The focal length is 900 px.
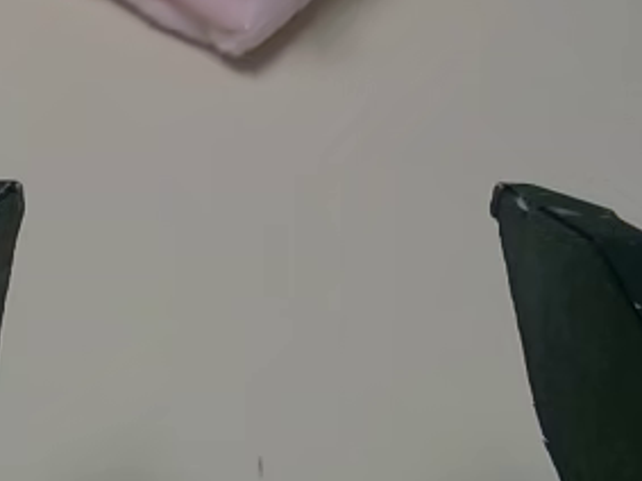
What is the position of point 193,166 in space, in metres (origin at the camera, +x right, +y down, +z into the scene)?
(-0.032, -0.019, 0.227)

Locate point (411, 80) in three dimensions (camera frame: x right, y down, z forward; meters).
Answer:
(0.027, -0.048, 0.272)

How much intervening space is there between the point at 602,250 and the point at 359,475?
0.098m

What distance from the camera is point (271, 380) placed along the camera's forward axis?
0.197 metres

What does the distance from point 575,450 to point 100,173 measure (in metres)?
0.141

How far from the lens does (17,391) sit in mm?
178

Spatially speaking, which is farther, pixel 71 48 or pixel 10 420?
pixel 71 48

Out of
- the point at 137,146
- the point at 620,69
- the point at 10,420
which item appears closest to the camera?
the point at 10,420

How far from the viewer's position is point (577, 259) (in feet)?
0.357

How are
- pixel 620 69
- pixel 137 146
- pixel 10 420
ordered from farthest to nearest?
pixel 620 69 > pixel 137 146 > pixel 10 420

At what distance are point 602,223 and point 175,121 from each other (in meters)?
0.144

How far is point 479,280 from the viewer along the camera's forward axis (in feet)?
0.755

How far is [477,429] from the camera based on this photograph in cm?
20.4

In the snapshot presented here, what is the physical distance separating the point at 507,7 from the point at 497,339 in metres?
0.136

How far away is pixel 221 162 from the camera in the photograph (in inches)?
9.09

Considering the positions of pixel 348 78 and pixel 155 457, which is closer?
pixel 155 457

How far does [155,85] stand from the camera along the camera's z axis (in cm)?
23.9

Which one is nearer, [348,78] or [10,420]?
[10,420]

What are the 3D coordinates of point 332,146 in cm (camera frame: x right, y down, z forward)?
(0.3, -2.6, 24.5)

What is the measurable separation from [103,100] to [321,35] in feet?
0.255

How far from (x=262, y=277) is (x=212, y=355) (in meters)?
0.025

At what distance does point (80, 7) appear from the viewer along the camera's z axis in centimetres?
25.1

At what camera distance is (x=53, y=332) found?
18.8cm
